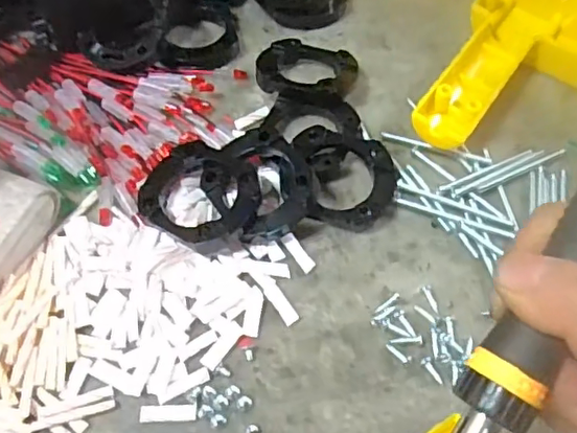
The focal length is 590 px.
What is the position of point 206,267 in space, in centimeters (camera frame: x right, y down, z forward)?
(-3.9, 2.4, 28.4)

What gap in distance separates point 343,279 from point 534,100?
17.4cm

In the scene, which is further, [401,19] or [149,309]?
[401,19]

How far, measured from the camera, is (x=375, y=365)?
26.5cm

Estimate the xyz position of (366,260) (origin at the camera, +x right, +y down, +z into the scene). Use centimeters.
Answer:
(3.9, 2.2, 29.4)

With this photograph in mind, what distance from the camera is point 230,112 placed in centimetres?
34.5

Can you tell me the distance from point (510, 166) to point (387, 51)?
0.397 feet

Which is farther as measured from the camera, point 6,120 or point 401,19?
point 401,19

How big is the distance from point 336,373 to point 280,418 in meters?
0.031

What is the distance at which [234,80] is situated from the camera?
0.357 m

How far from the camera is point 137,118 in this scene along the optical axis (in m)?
0.322

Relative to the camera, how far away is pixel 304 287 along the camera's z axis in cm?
28.5

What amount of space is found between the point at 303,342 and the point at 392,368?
4.2 cm

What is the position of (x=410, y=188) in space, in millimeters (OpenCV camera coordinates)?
(65, -15, 312)

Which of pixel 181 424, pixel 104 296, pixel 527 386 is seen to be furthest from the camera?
pixel 104 296

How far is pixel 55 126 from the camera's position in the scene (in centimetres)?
31.1

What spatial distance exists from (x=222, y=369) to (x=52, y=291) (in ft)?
0.283

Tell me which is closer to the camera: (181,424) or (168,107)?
(181,424)

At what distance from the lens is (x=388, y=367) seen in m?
0.264

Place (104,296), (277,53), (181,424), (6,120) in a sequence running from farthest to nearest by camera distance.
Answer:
(277,53) → (6,120) → (104,296) → (181,424)

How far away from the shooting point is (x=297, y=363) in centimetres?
26.6

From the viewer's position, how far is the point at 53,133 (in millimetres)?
309

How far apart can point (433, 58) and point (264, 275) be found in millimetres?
189
